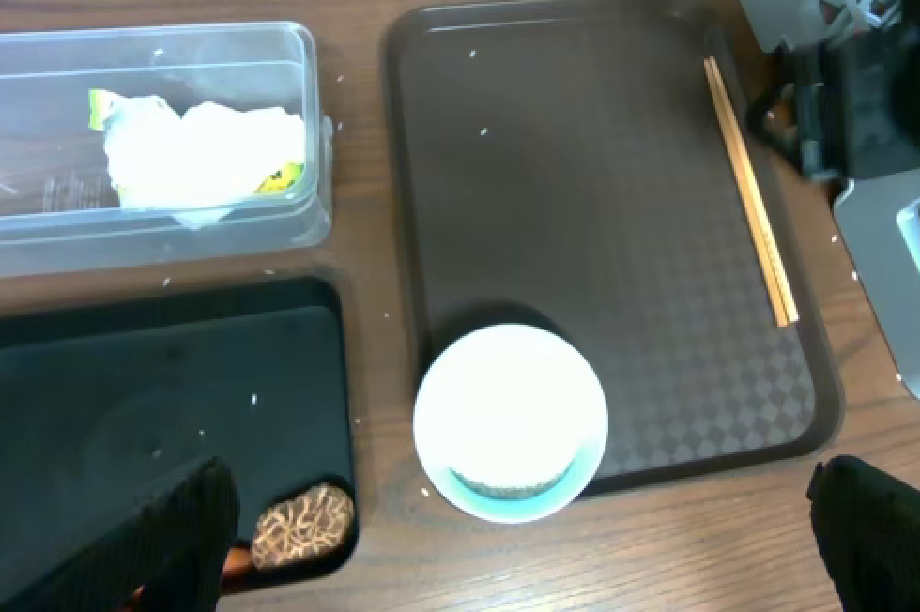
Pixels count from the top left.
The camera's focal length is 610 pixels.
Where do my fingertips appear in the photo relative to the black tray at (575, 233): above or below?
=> below
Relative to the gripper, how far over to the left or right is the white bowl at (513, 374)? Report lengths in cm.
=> left by 1.0
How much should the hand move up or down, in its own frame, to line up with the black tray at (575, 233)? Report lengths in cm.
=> down by 10.7
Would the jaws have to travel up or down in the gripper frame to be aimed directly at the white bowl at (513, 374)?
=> down
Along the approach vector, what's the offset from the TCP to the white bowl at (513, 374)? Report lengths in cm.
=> 27.2
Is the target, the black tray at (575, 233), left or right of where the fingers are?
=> right
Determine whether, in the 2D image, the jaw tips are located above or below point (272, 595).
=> above
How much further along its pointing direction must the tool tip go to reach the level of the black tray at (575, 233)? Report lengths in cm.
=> 36.8
